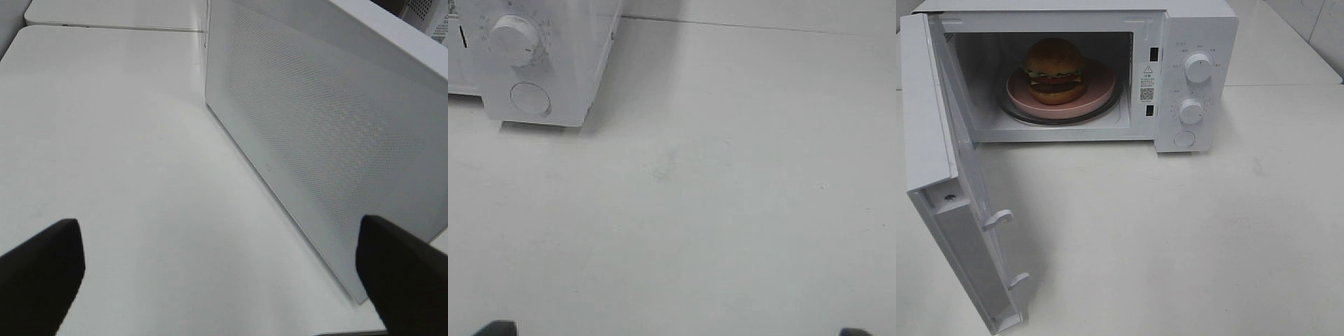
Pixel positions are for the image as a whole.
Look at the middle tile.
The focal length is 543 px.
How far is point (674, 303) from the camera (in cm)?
40.6
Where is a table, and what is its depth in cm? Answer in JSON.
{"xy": [770, 197], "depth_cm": 48.4}
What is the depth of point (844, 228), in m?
0.462
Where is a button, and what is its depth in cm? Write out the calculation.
Location: (529, 98)
Edges: (508, 96), (549, 101)
Span in pixels = sqrt((549 - 508)^2 + (101 - 96)^2) = 41 px
True span: about 3.7 cm
Depth = focal length * true span / span in pixels = 543 * 3.7 / 41 = 49.0 cm
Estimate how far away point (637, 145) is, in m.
0.527
